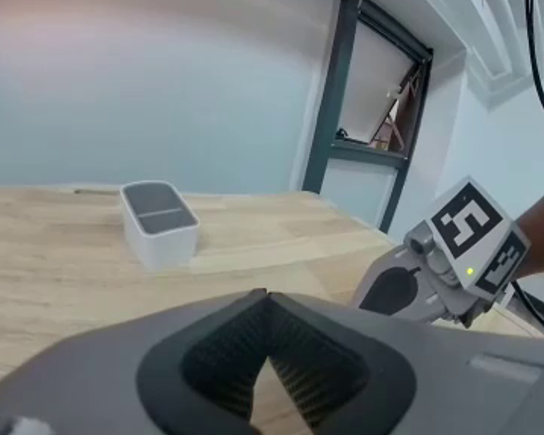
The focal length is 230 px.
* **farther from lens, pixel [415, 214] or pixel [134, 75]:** pixel [415, 214]
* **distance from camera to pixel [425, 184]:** 61.9 in
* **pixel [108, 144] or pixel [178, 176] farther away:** pixel [178, 176]
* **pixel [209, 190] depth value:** 42.4 in
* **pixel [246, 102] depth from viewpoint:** 37.7 in
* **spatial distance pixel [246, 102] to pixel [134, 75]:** 19.7 in
